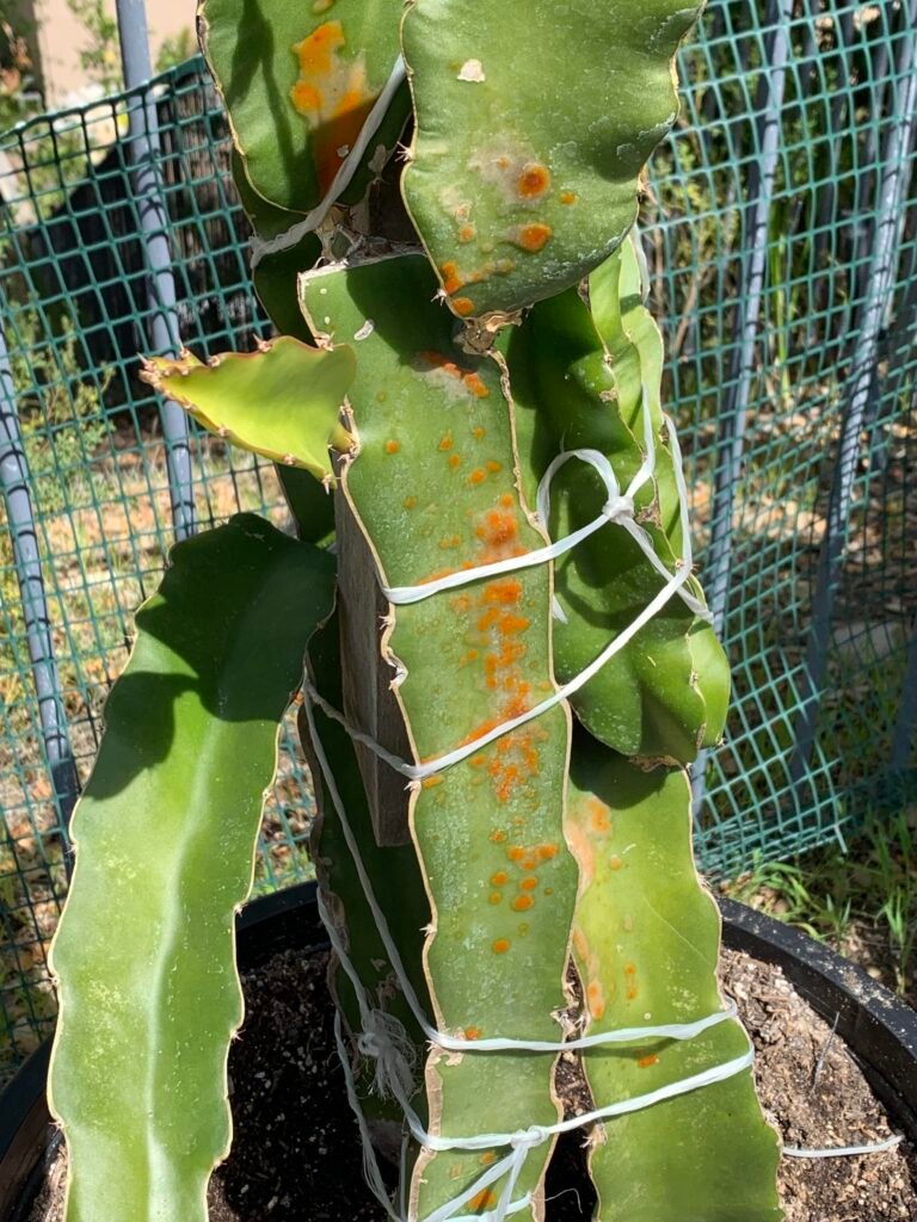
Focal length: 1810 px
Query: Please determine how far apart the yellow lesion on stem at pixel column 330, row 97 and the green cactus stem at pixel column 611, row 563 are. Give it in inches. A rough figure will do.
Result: about 9 in
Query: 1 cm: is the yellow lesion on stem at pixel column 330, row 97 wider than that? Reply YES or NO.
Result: YES
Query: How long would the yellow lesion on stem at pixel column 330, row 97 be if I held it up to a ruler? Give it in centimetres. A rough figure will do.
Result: about 7 cm
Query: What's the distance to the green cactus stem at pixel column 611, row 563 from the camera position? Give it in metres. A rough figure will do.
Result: about 0.79 m
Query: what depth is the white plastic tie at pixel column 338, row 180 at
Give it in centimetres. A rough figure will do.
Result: about 69 cm
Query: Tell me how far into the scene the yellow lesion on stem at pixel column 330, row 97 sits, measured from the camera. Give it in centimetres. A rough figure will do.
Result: about 68 cm
